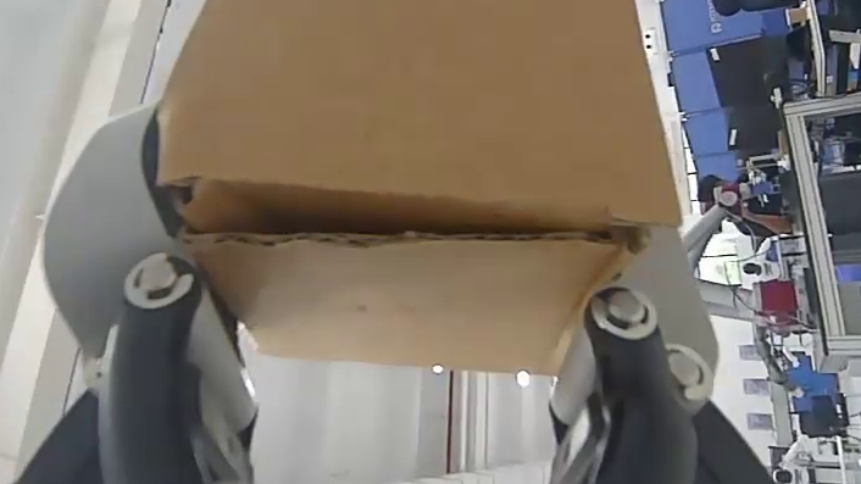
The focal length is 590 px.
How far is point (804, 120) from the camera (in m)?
2.82
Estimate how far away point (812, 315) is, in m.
2.63
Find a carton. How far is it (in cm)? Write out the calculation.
Pixel: (416, 93)
Edges: (159, 119), (665, 147)
Span in pixels = √((665 - 159)² + (147 - 119)²) = 507 px
Real span ≈ 7.8 cm
Distance = focal length × real span / span in pixels = 590 × 7.8 / 507 = 9.1 cm
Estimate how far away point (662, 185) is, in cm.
8.5
